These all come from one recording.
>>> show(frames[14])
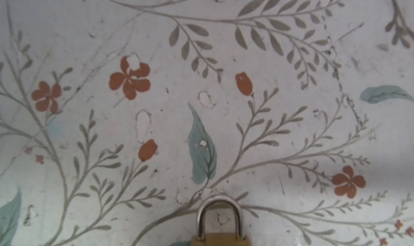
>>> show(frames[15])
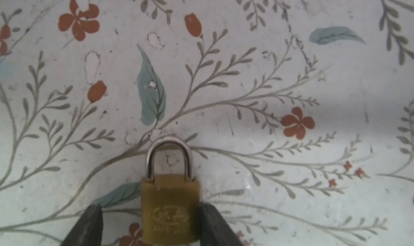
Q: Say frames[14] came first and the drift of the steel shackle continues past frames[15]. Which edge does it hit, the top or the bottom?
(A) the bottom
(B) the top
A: B
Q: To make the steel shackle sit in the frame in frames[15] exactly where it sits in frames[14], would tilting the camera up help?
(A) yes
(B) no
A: A
